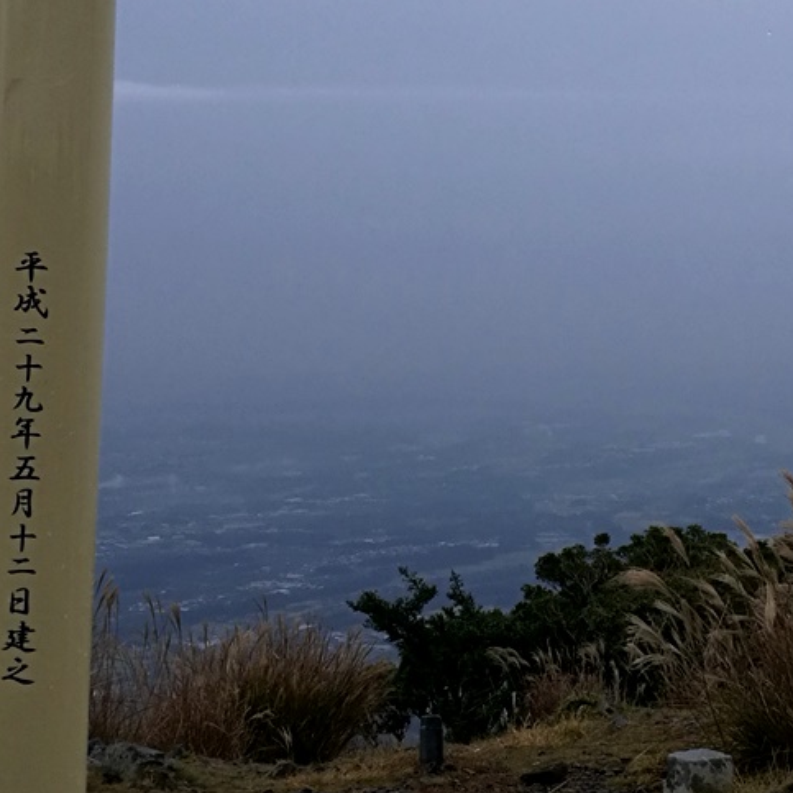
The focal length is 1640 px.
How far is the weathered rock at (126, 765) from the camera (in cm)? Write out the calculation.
Opposite edges: (88, 760), (175, 763)
Physical span ≈ 34.5 cm
Span in the image = √((175 - 88)² + (763 - 760)²) = 87 px
Depth = focal length × physical span / span in the image = 1640 × 34.5 / 87 = 650.3 cm
